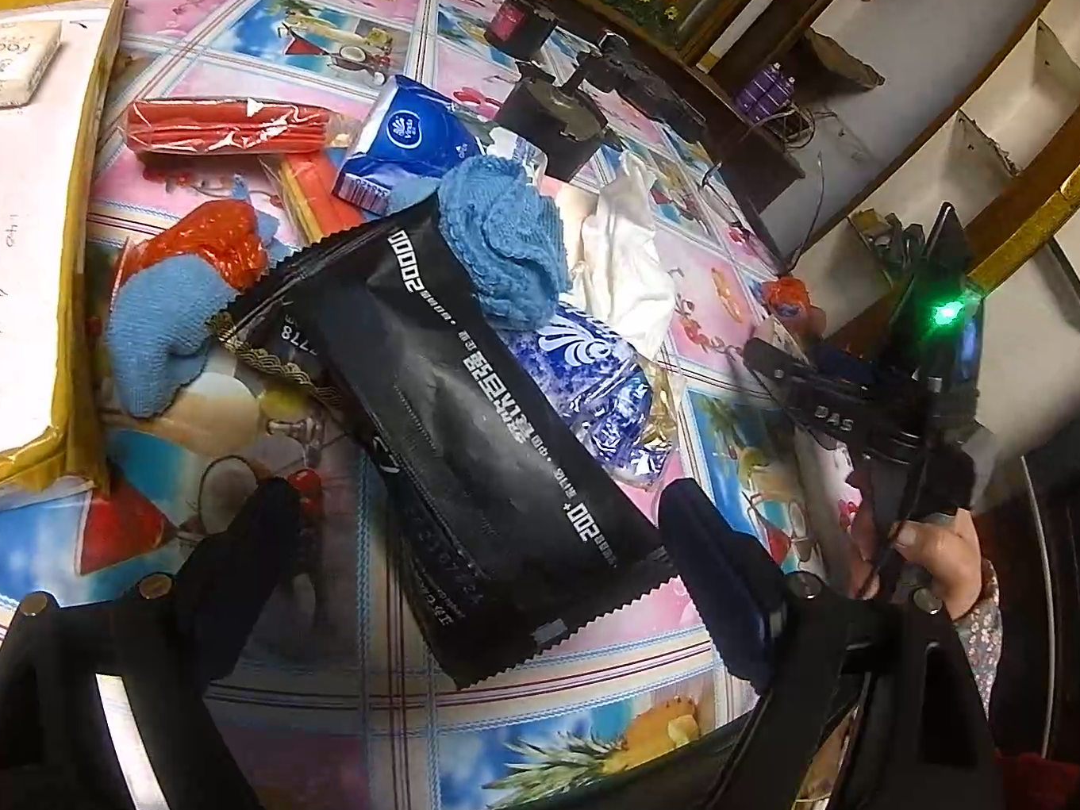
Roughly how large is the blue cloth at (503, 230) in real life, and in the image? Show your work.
Real span ≈ 5.6 cm
Opposite edges: (465, 161), (551, 316)
Apparent span = √((551 − 465)² + (316 − 161)²) = 177 px
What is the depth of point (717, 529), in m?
0.085
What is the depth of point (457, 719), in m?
0.113
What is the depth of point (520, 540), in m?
0.110
